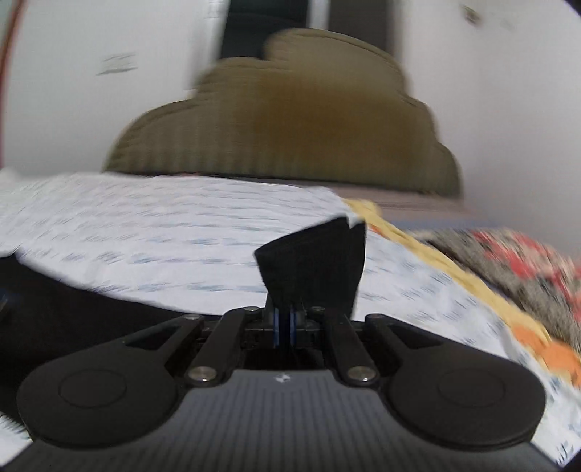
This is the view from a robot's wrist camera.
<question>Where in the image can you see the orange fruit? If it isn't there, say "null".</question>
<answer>null</answer>
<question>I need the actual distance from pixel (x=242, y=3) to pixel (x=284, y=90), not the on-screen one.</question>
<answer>0.552 m</answer>
